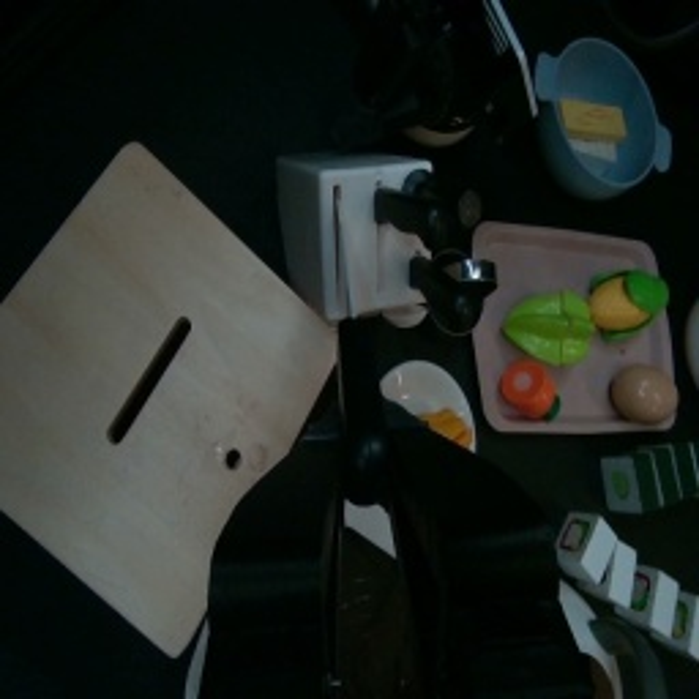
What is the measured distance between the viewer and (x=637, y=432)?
40.2 cm

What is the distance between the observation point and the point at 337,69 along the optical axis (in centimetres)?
39.3

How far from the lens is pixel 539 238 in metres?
0.405

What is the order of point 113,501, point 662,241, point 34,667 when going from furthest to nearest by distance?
1. point 662,241
2. point 34,667
3. point 113,501

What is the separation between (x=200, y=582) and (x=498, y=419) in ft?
0.846

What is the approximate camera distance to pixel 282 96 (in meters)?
0.378

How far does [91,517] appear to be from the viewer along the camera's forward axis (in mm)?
201

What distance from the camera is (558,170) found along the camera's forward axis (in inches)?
15.74

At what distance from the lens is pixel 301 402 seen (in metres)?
0.231

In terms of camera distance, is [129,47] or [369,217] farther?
[129,47]

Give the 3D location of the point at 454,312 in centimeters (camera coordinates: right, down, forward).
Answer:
(5.3, -1.6, 21.6)

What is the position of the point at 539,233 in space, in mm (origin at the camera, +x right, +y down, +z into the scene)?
(178, -85, 403)

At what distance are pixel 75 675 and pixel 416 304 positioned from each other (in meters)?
0.290

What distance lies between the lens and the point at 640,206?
0.446 m

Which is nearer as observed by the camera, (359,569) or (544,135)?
(359,569)

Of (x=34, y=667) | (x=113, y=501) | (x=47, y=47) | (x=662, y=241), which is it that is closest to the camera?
(x=113, y=501)

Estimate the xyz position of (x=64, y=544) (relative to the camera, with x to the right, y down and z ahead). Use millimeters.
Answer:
(-133, 67, 197)

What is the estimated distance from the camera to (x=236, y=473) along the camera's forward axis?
0.218 m

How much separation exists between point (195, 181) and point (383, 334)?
18.2 centimetres

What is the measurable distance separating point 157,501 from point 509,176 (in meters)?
0.374

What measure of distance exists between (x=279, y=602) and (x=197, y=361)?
168 mm

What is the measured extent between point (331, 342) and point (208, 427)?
0.073m

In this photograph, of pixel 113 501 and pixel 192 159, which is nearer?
pixel 113 501
